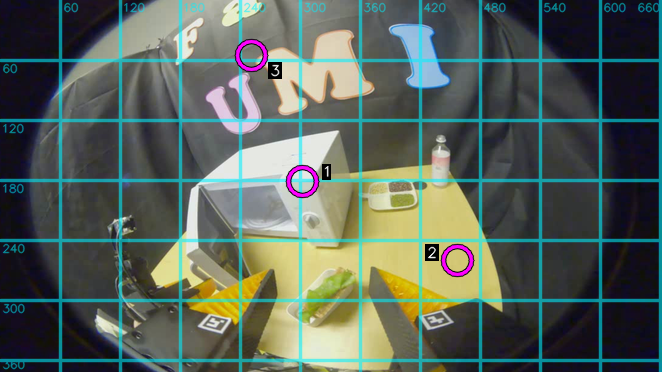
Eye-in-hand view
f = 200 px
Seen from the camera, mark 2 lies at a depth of 0.342 m.
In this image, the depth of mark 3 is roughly 0.528 m.
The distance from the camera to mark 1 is 0.379 m.
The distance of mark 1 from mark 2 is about 0.403 m.
